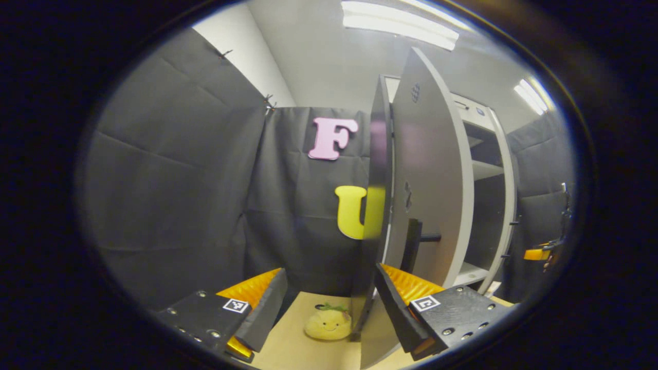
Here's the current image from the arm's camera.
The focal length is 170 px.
1. is the point at 420,167 nearer to camera compared to the point at 251,230
(Y/N)
Y
2. How far is the point at 251,230 from the point at 333,130? (Unit: inches) Digits only.
36.7
3. Find the distance between the point at 333,130 and the camera. (Unit: inches) Digits only.
42.0
4. Which object has the greater depth, the point at 408,124 or the point at 303,168?
point at 303,168
